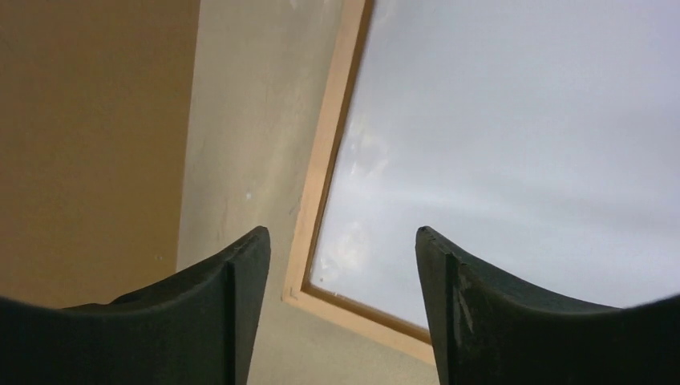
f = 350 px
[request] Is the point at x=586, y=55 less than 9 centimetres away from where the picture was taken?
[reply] no
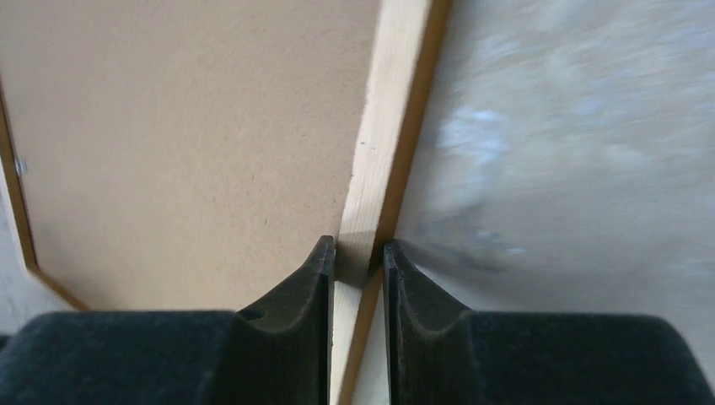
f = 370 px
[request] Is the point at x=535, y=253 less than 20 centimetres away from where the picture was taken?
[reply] yes
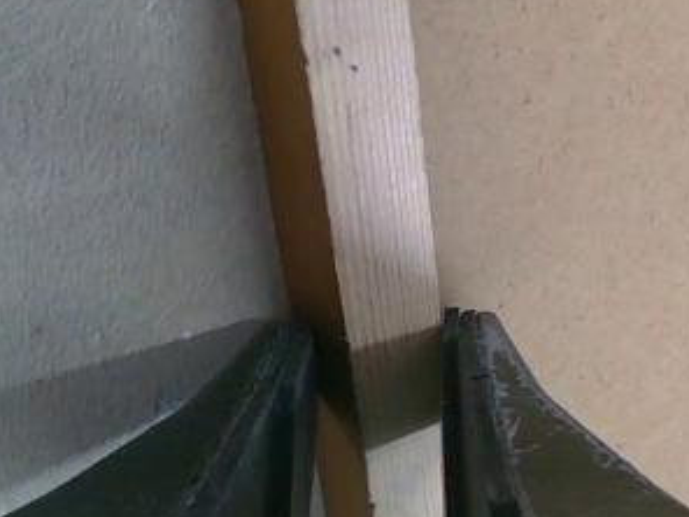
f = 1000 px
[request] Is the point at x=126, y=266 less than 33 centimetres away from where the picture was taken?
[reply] yes
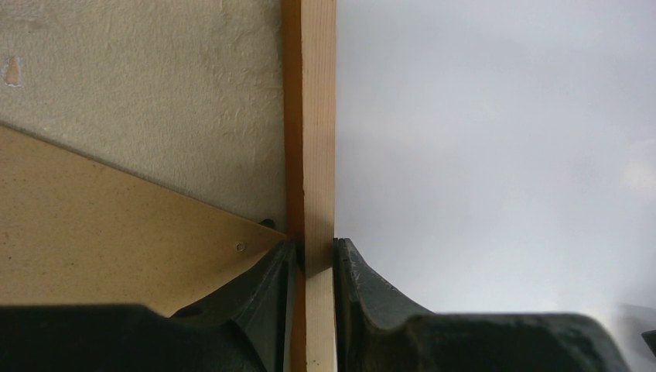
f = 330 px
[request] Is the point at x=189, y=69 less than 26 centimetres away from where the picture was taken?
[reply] yes
